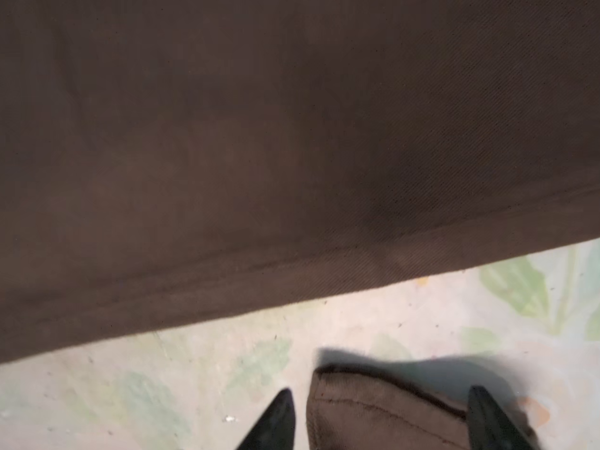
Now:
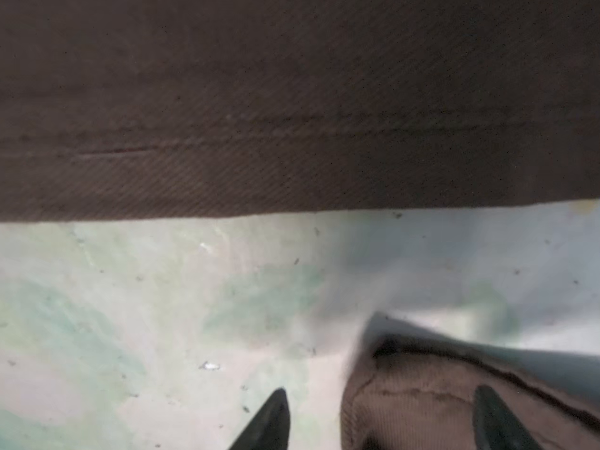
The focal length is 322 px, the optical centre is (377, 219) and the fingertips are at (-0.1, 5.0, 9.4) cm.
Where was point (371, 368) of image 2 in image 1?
[321, 385]
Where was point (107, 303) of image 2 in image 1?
[171, 380]
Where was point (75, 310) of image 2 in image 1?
[153, 387]
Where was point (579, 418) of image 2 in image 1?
[459, 416]
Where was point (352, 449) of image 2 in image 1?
[316, 449]
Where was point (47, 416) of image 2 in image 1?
out of view
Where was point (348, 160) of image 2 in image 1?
[292, 278]
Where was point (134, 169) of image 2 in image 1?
[194, 298]
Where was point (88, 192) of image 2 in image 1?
[172, 313]
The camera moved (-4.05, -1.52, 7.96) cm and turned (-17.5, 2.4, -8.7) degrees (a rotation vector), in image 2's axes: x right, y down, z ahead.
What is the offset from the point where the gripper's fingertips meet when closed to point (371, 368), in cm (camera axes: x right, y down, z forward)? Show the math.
Same point in image 1: (321, 385)
Lens distortion: small, but non-square pixels can throw off triangulation
Estimated depth: about 10.5 cm
Right of the camera: about -0.2 cm
Down from the camera: about 4.5 cm
Offset = (right, down, depth) - fingertips = (-0.2, 4.5, 10.5) - (-0.1, 5.0, 9.4) = (-0.1, -0.5, 1.1) cm
Would closing now pinch that exact spot? maybe
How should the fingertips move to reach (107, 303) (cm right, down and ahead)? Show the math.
Same point in image 1: (171, 380)
Lens distortion: small, but non-square pixels can throw off triangulation
Estimated depth: about 9.3 cm
Right of the camera: about -7.9 cm
Down from the camera: about 2.3 cm
Offset = (right, down, depth) - fingertips = (-7.9, 2.3, 9.3) - (-0.1, 5.0, 9.4) = (-7.8, -2.7, -0.1) cm
Would closing now pinch that exact spot? no
